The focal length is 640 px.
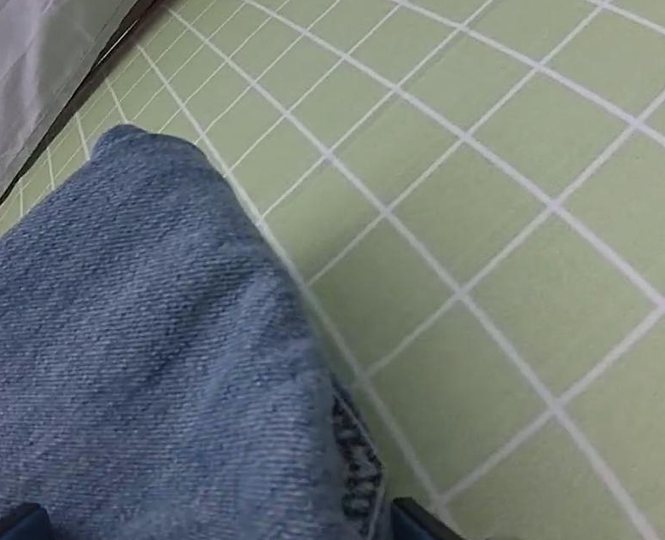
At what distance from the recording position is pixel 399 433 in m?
0.173

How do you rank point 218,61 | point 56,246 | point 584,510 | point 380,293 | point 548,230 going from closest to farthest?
point 584,510 → point 56,246 → point 548,230 → point 380,293 → point 218,61

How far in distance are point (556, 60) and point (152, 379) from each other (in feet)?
0.560

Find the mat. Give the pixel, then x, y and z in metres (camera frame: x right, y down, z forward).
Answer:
(592, 148), at (0.080, -0.038, 0.181)

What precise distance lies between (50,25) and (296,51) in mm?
242

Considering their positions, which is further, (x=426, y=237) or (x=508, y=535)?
(x=426, y=237)

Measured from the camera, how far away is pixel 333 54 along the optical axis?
0.290m

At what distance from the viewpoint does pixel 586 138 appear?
18.5 cm

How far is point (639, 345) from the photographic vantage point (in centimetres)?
14.5

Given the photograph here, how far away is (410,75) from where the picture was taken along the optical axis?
0.816 feet

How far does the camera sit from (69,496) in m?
0.125

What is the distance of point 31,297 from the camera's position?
15.2 centimetres

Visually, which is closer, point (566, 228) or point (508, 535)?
point (508, 535)

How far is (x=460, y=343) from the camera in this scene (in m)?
0.177

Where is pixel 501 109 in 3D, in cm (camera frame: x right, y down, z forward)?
(6.0, -5.6, 21.1)

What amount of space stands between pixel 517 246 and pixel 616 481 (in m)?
0.074

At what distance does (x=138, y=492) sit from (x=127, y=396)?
0.076ft

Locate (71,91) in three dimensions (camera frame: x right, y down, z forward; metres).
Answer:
(-0.206, -0.151, 0.474)
